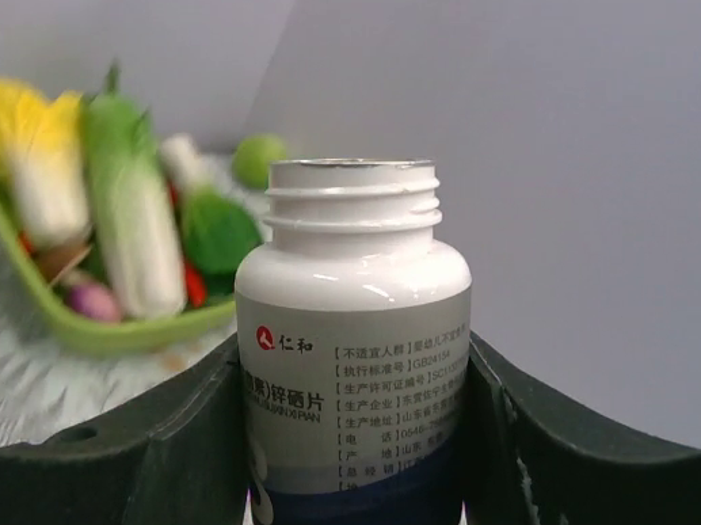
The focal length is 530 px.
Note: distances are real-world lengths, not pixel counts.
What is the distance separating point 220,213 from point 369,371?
0.605 metres

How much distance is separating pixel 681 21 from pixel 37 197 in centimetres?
72.8

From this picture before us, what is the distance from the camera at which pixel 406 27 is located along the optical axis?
80.6 cm

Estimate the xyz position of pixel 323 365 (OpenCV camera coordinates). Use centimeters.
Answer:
(-0.5, 1.8, 9.3)

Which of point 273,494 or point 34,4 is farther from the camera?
point 34,4

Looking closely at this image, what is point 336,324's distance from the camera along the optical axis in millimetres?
91

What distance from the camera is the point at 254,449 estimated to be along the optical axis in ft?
0.360

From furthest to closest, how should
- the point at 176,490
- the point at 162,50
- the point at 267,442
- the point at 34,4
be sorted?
the point at 162,50, the point at 34,4, the point at 267,442, the point at 176,490

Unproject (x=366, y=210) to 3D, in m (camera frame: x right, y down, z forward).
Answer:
(0.003, -0.009, 0.095)

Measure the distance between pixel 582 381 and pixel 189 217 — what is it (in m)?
0.548

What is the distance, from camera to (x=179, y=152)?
710mm

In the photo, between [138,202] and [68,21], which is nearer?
[138,202]

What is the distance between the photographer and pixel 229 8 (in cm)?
87.2

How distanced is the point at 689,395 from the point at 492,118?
0.423 metres

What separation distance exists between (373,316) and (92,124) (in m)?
0.649

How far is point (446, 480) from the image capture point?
0.107 m

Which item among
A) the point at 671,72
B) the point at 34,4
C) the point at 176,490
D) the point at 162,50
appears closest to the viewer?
the point at 176,490

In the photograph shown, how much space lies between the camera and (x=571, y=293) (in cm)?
68.6

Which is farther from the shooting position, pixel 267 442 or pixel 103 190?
pixel 103 190

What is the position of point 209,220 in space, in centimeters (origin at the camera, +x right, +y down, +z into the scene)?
(-17.4, -5.2, 66.1)

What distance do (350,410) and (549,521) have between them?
0.038 meters

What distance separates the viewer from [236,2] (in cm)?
87.2

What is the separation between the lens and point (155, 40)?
83.6 centimetres
